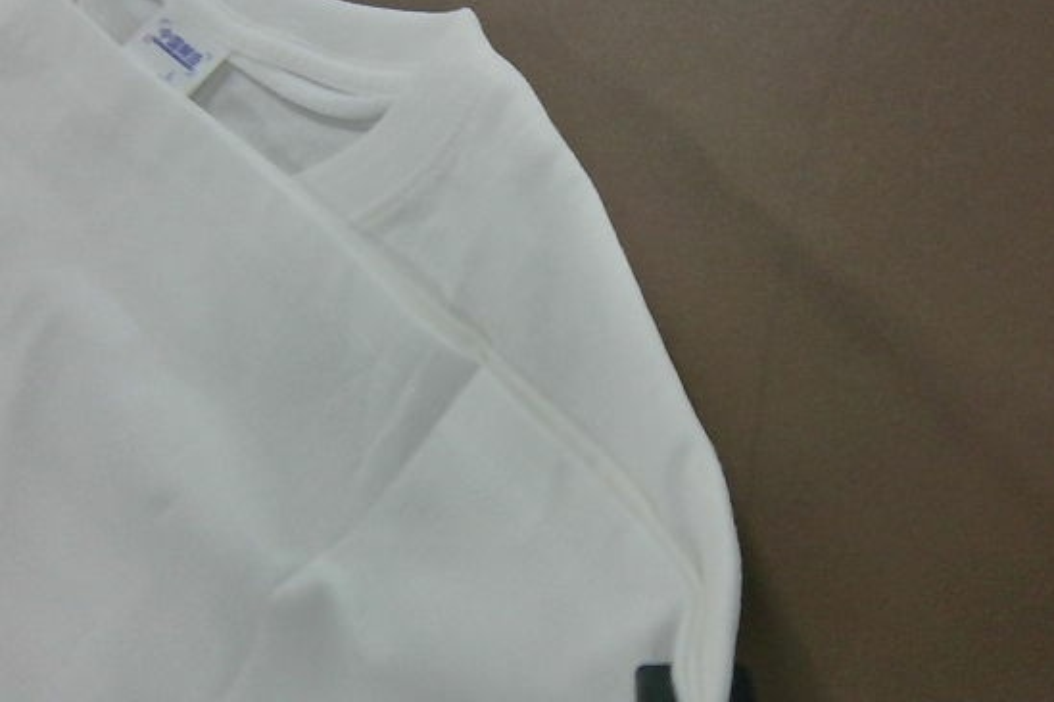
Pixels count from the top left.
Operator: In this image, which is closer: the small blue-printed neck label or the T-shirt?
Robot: That would be the T-shirt.
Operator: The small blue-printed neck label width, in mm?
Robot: About 21 millimetres.
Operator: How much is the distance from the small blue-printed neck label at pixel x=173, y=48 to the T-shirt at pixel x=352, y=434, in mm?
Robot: ~145 millimetres
